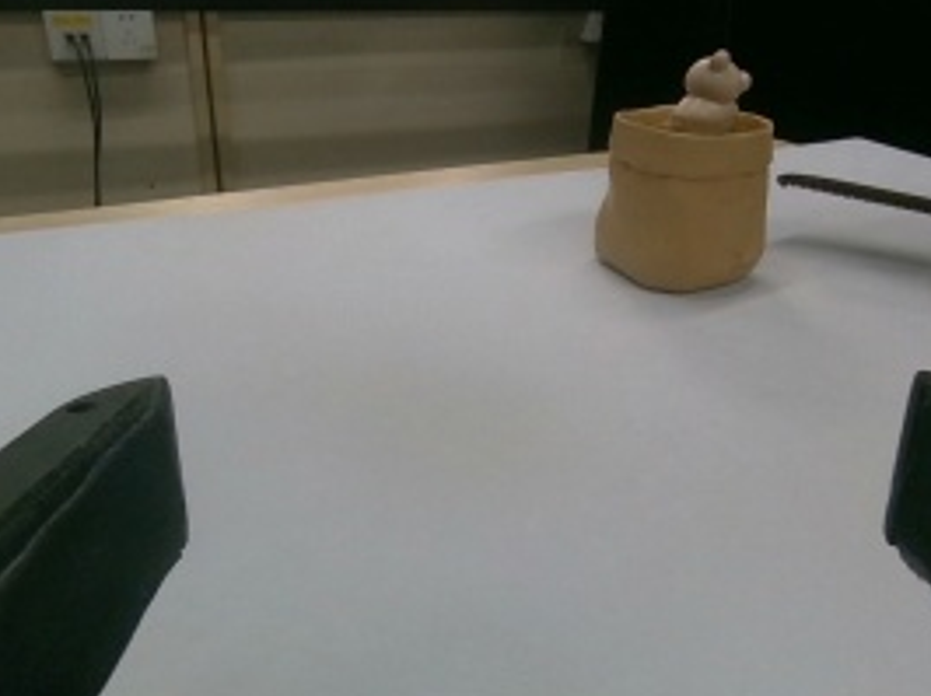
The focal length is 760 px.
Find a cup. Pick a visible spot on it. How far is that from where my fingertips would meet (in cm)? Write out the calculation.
Where the fingertips would meet: pixel (528, 400), depth: about 11.2 cm
Cup: pixel (687, 201), depth: about 34.6 cm
Forward = object depth - fingertip depth = 34.6 - 11.2 = 23.4 cm
Right of the fingertips: about 9.5 cm
Down from the fingertips: about -7.7 cm
Total distance = sqrt(forward^2 + right^2 + down^2) = sqrt(23.4^2 + 9.5^2 + (-7.7)^2) = 26.4 cm
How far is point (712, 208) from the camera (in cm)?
34.8
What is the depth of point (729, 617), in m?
0.194
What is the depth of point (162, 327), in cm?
31.6
